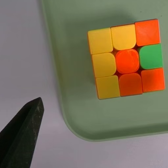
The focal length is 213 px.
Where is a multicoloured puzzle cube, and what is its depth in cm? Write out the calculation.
Location: (127, 59)
Opposite edges: (122, 25), (134, 94)
Size in pixels = √((134 − 122)² + (94 − 25)²) = 70 px
Real size ≈ 5.5 cm
Distance from the camera = focal length × real size / size in pixels = 213 × 5.5 / 70 = 16.7 cm
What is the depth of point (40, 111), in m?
0.12
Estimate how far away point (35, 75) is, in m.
0.23
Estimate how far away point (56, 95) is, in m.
0.23
